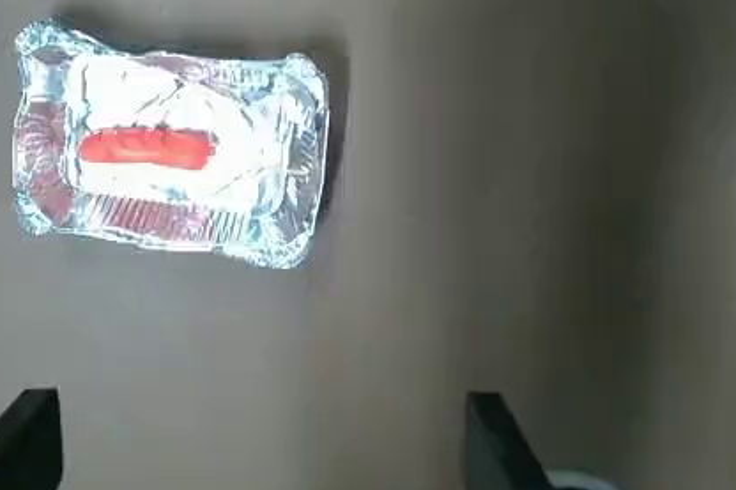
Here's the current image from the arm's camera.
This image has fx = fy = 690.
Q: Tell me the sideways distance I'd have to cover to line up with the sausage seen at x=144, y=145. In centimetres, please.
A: Looks like 11.8 cm left.
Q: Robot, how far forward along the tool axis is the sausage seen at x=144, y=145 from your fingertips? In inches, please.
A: It's 14.4 in.
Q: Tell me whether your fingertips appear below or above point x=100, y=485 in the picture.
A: In the picture, the fingertips are above point x=100, y=485.
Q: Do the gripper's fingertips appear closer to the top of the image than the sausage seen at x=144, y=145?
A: No.
